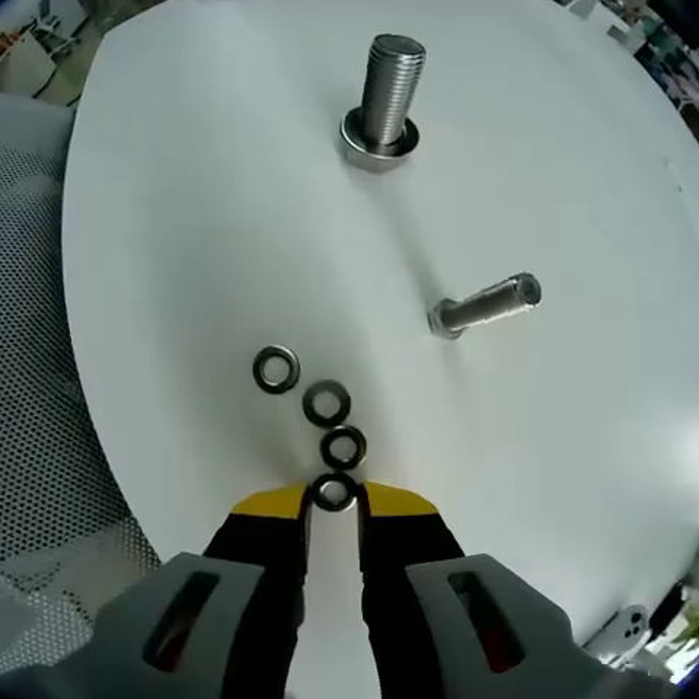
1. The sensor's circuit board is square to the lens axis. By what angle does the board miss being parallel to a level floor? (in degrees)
approx. 5 degrees
